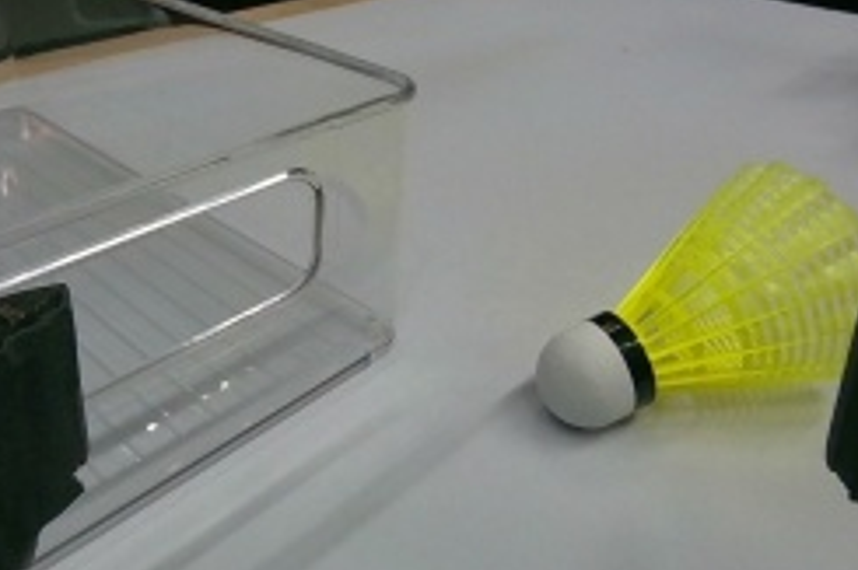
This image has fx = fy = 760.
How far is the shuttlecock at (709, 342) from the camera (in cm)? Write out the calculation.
True size ≈ 7.3 cm
Endpoints: (630, 415), (853, 213)
Size in the image = √((853 − 630)² + (415 − 213)²) = 301 px
Distance = focal length × true size ÷ size in the image = 760 × 7.3 ÷ 301 = 18.4 cm
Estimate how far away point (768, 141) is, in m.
0.370
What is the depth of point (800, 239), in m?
0.186
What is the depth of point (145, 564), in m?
0.161
